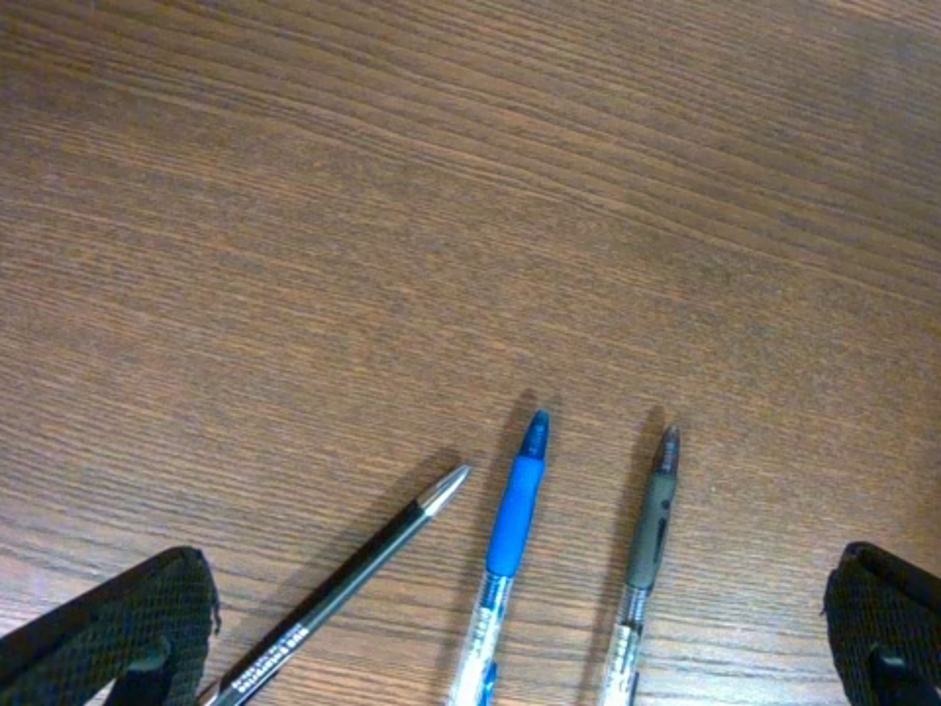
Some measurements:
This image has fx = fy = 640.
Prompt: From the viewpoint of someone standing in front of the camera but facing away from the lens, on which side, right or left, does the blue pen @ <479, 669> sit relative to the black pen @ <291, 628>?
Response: Right.

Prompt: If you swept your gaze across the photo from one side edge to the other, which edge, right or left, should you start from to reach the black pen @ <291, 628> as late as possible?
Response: Right.

